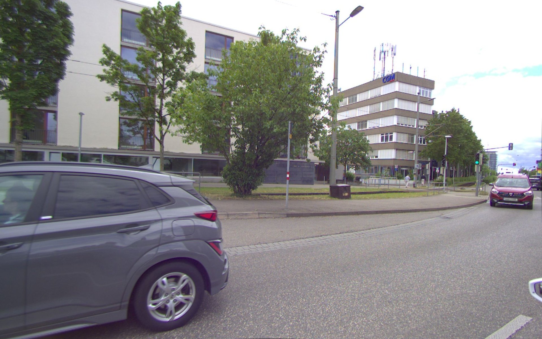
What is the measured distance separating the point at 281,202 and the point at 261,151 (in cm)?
223

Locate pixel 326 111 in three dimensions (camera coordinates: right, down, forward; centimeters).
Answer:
(199, -216, 1044)

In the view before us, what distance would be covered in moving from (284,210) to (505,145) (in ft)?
157

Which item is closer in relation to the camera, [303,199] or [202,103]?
[202,103]

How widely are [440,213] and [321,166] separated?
30328 millimetres

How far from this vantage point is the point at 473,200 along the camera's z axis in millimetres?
15971

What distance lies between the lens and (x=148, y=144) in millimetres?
25418

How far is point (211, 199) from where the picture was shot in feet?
10.1

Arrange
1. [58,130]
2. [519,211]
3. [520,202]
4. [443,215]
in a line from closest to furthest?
[443,215] < [519,211] < [520,202] < [58,130]

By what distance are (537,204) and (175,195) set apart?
19.5 meters

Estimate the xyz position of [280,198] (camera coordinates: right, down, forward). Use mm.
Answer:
(330, 1099, 11988)

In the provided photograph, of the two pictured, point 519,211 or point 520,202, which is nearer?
point 519,211

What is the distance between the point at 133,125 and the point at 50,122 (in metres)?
5.94

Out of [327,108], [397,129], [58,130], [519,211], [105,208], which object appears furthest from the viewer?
[397,129]

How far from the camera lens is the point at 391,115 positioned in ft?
188

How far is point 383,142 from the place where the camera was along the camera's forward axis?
5904 cm

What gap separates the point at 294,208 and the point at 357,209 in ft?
8.48

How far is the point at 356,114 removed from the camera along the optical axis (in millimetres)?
66347

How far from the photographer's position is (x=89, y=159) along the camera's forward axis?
4912 centimetres

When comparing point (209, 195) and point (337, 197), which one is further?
point (337, 197)

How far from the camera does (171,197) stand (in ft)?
12.1

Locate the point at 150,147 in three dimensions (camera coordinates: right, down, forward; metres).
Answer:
(-10.19, -1.96, 23.01)

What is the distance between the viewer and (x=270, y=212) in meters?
8.87
